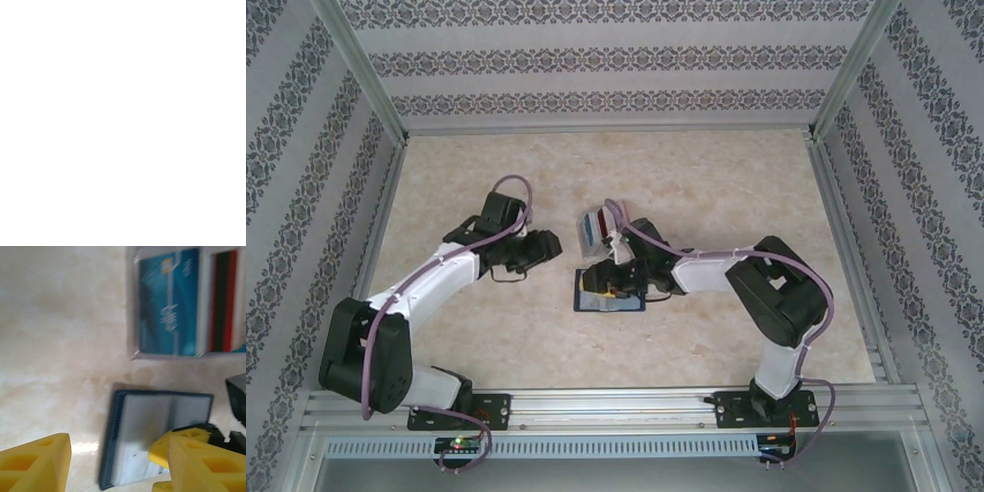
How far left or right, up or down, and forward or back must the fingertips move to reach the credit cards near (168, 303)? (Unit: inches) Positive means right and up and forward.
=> +1.7, +1.9, +4.6
